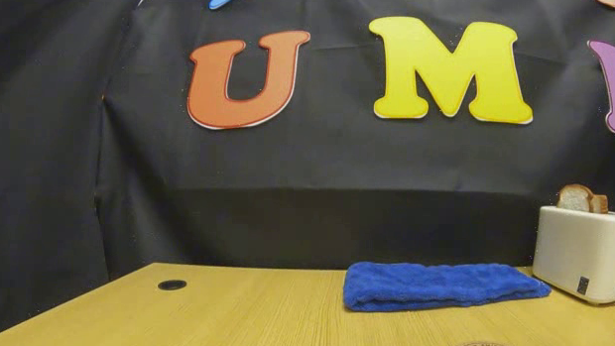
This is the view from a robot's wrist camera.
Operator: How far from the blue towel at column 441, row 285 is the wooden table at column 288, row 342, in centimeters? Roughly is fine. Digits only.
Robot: 24
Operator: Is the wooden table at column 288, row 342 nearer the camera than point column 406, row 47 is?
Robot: Yes
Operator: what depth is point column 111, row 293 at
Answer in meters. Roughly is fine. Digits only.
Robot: 0.43
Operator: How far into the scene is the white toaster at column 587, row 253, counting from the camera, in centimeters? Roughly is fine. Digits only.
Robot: 32
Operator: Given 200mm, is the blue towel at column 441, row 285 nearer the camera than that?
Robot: No
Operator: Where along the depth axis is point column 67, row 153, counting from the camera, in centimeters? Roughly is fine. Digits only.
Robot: 66
